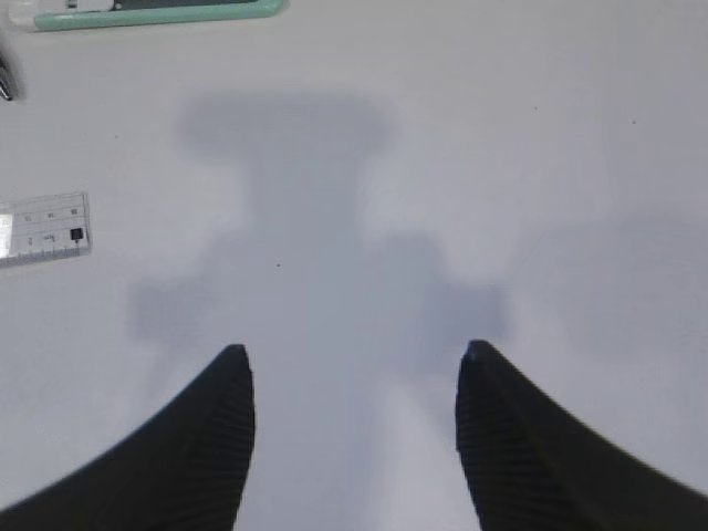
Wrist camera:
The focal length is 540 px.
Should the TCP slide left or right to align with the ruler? It's left for the ruler.
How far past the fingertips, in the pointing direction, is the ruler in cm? 13.4 centimeters along the approach axis.
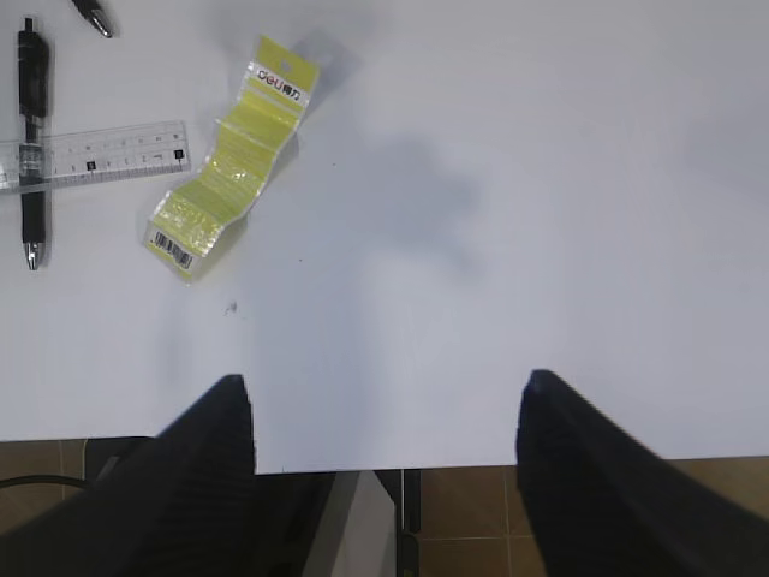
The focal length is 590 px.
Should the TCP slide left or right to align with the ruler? It's left for the ruler.
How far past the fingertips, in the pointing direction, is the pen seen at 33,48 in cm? 27.2 centimeters along the approach axis.
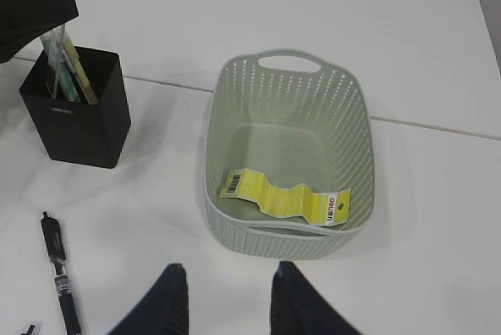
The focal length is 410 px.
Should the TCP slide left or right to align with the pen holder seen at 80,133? It's left for the pen holder.
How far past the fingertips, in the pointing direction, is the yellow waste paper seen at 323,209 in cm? 28.7 centimeters along the approach axis.
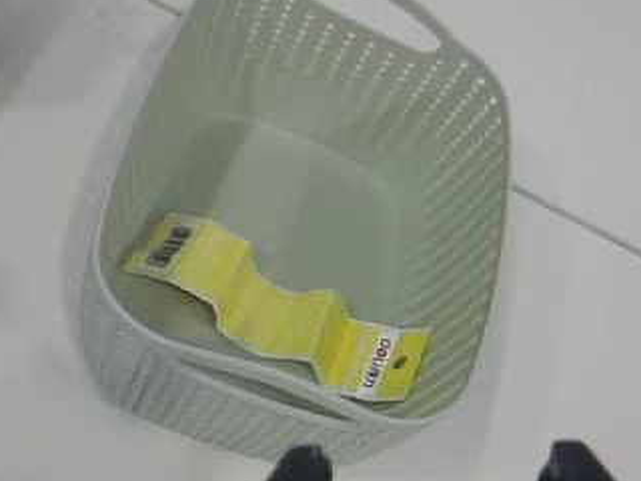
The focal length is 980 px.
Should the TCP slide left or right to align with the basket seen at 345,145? It's left for the basket.
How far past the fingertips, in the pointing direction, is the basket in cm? 39.7 centimeters along the approach axis.
